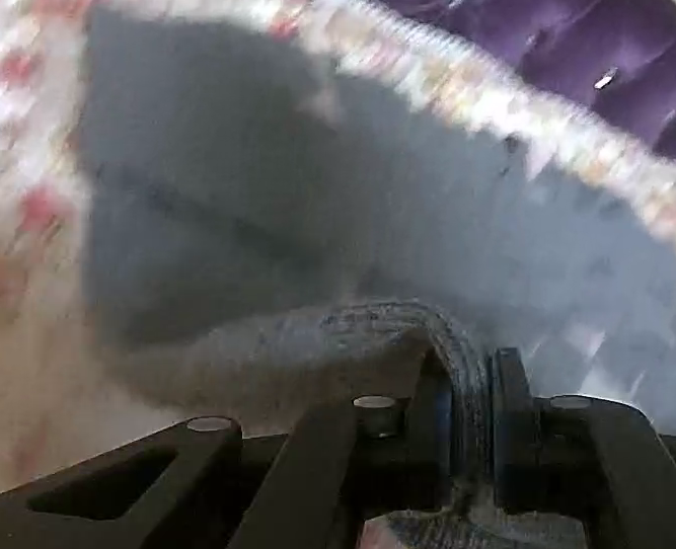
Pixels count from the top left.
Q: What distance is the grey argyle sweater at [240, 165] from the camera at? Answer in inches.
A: About 14.6 inches from the camera.
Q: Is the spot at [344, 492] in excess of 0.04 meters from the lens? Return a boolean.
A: True
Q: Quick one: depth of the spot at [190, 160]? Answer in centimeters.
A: Estimated at 35.4 centimeters.
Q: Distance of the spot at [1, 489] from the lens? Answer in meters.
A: It's roughly 0.211 meters from the lens.
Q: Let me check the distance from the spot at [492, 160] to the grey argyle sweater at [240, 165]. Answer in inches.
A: Somewhere around 8.6 inches.
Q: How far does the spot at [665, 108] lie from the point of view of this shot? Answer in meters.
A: Roughly 0.728 meters.
